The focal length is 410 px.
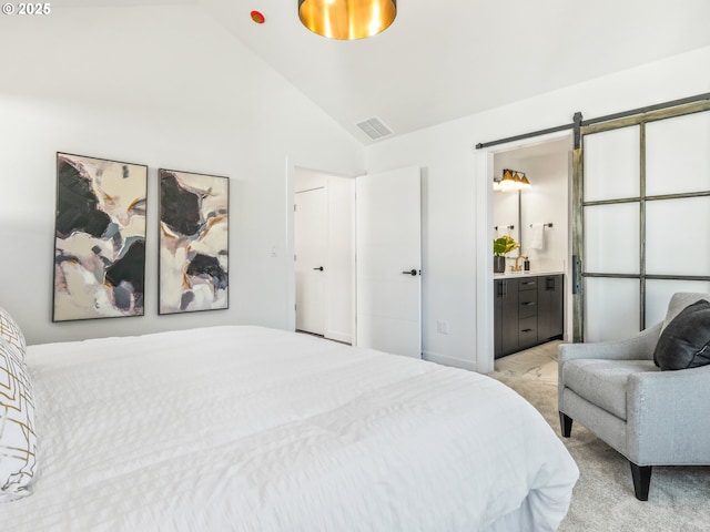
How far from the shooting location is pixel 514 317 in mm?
4195

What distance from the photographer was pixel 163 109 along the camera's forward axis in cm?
307

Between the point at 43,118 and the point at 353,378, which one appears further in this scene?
the point at 43,118

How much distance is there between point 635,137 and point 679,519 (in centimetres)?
229

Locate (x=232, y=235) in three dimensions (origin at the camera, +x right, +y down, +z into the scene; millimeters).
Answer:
(-1031, -256, 3424)

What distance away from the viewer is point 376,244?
14.1 ft

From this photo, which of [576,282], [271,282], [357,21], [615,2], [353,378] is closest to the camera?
[353,378]

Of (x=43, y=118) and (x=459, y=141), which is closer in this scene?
(x=43, y=118)

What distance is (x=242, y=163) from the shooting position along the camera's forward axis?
351 centimetres

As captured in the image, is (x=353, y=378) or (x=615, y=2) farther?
(x=615, y=2)

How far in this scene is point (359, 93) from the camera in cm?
373

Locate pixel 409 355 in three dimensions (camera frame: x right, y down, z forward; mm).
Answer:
(527, 857, 3910)

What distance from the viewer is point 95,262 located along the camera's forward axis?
8.87 ft

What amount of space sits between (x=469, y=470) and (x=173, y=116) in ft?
10.4

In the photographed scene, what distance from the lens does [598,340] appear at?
295cm

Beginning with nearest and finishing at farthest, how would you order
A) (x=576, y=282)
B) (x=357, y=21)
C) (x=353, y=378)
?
1. (x=353, y=378)
2. (x=357, y=21)
3. (x=576, y=282)

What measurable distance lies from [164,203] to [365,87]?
197 centimetres

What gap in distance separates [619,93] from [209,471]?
337 cm

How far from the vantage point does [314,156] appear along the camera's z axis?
404cm

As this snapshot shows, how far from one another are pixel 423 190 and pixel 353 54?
1.39 metres

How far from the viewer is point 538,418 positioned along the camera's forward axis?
1196 millimetres

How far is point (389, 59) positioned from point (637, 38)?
1653 mm

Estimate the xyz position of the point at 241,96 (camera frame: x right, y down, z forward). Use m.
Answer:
(-0.98, -1.46, 3.51)
